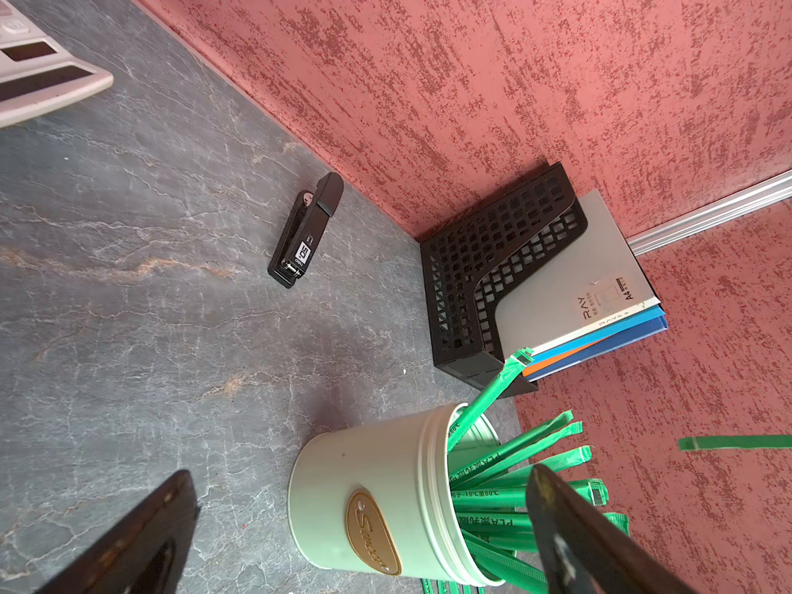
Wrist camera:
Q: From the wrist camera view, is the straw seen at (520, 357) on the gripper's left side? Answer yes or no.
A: No
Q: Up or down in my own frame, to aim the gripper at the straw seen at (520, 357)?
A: Down
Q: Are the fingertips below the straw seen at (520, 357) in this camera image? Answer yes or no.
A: Yes
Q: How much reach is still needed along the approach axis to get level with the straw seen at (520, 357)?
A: 134 millimetres
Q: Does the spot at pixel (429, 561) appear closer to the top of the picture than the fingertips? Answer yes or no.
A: No
